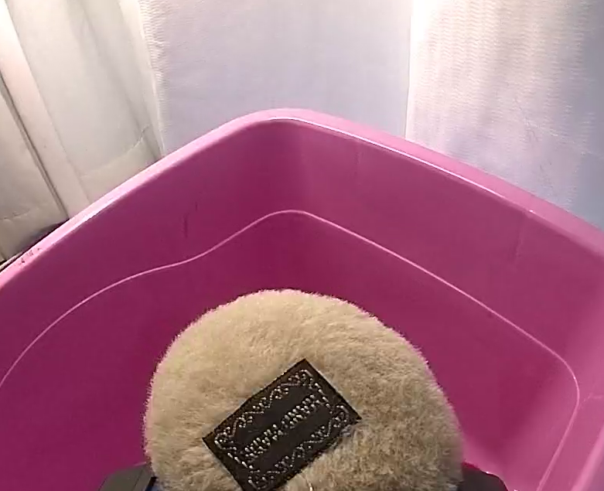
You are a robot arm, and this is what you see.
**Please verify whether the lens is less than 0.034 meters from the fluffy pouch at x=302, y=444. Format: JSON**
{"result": false}

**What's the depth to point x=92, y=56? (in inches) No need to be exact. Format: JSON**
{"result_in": 18}

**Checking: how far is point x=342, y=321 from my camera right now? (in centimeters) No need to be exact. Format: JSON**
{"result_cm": 10}

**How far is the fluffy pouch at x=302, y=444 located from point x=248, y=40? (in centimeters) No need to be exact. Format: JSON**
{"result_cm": 27}

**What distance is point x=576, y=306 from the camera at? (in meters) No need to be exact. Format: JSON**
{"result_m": 0.18}

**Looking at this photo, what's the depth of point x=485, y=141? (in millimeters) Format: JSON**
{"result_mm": 208}

